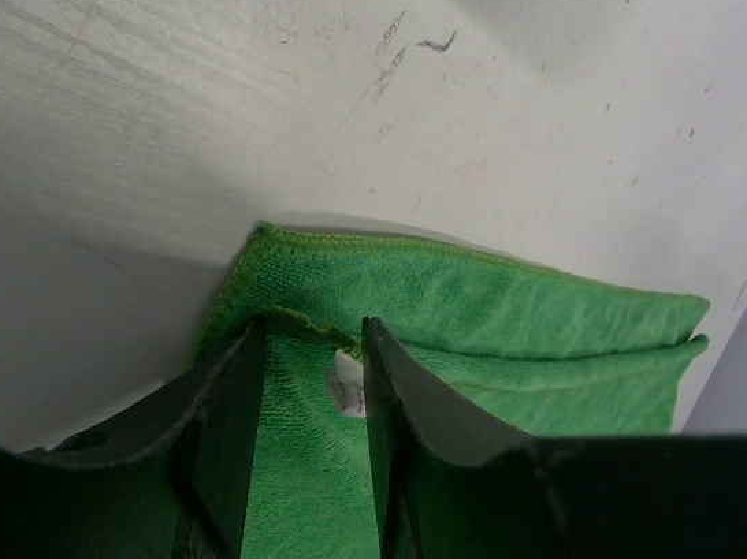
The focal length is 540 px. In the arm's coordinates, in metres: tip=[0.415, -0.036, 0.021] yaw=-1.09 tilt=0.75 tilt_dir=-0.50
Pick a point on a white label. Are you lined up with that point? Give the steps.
White label: at (344, 380)
Where the gripper would land if lowered straight down: (297, 311)
Error right in the image ≈ 0.017 m
Error up in the image ≈ -0.034 m
Image right, in the arm's axes = (cos(yaw), sin(yaw)) = (cos(-1.09), sin(-1.09)) = (0.462, -0.887)
Image up, in the arm's axes = (-sin(yaw), cos(yaw)) = (0.887, 0.462)
Move = error right × image right + error up × image up = 0.017 × (0.462, -0.887) + (-0.034) × (0.887, 0.462) = (-0.022, -0.031) m
Target = tip + move = (0.415, -0.036) + (-0.022, -0.031) = (0.393, -0.067) m
Length of the move = √((-0.022)² + (-0.031)²) = 0.038 m
Lined up (within 0.02 m)? 0.038 ≥ 0.02, so no
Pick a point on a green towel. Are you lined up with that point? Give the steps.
Green towel: at (560, 353)
Where the gripper would land if lowered straight down: (297, 311)
Error right in the image ≈ 0.187 m
Error up in the image ≈ -0.110 m
Image right, in the arm's axes = (cos(yaw), sin(yaw)) = (cos(-1.09), sin(-1.09)) = (0.462, -0.887)
Image up, in the arm's axes = (-sin(yaw), cos(yaw)) = (0.887, 0.462)
Move = error right × image right + error up × image up = 0.187 × (0.462, -0.887) + (-0.110) × (0.887, 0.462) = (-0.011, -0.217) m
Target = tip + move = (0.415, -0.036) + (-0.011, -0.217) = (0.404, -0.253) m
Length of the move = √((-0.011)² + (-0.217)²) = 0.217 m
Lined up (within 0.02 m)? 0.217 ≥ 0.02, so no
